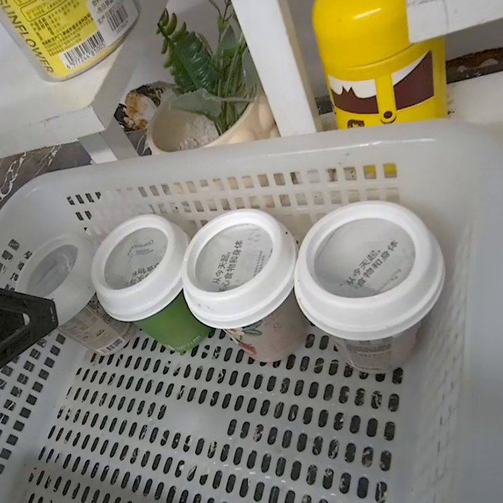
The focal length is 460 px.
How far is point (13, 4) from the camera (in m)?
0.264
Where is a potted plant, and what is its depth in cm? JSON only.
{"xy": [218, 109], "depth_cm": 32.8}
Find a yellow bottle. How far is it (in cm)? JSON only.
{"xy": [382, 69], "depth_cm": 27.2}
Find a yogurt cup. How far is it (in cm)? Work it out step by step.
Position in the image: (369, 272)
Opposite edges: (334, 343), (401, 207)
Apparent span = √((401 - 334)² + (343 - 207)²) = 152 px
Actual span ≈ 7.3 cm
Distance = focal length × actual span / apparent span = 460 × 7.3 / 152 = 22.1 cm
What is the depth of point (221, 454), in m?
0.294
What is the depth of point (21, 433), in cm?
36.0
